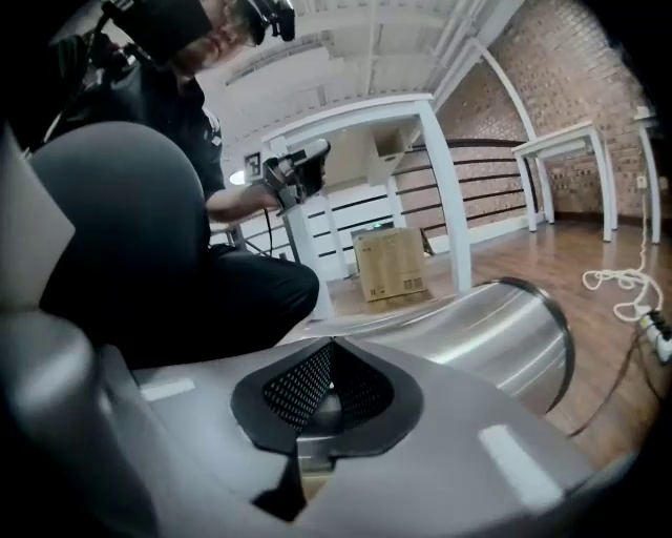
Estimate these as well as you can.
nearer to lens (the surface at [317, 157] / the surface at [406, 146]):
the surface at [317, 157]
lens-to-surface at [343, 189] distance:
1136 millimeters
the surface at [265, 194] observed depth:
314 millimeters
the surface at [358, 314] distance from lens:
689 millimeters
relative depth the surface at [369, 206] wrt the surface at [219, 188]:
889 millimeters
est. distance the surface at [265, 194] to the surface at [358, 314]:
587 millimeters
